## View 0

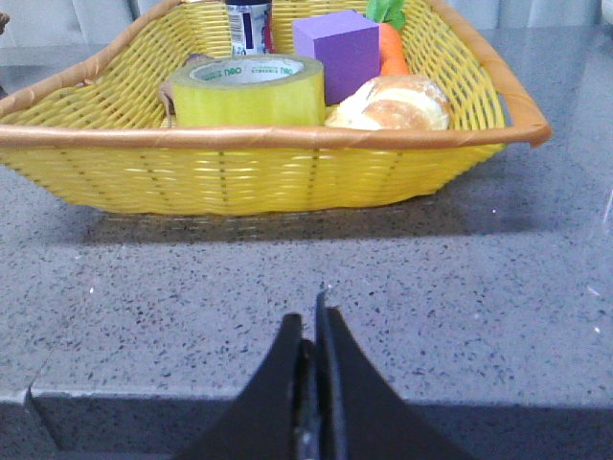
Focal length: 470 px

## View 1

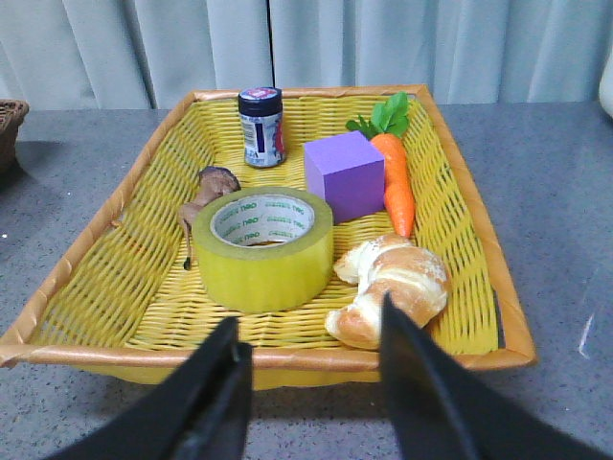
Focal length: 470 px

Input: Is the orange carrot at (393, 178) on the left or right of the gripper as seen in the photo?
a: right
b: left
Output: a
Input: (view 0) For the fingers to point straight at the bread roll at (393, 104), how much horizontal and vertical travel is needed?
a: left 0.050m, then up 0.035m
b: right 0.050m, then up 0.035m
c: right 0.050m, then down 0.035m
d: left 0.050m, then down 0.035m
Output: b
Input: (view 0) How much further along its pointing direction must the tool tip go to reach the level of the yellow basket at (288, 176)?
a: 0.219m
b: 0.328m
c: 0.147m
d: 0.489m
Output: c
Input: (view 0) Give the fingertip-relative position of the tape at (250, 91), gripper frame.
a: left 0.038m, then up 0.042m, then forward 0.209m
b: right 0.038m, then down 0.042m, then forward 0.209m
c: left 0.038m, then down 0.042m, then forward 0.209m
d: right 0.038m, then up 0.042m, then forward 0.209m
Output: a
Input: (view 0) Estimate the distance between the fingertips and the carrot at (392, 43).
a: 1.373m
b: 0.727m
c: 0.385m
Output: c
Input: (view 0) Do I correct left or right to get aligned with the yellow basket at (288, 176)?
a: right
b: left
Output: b
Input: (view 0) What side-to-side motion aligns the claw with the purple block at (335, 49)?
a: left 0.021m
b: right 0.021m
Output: b
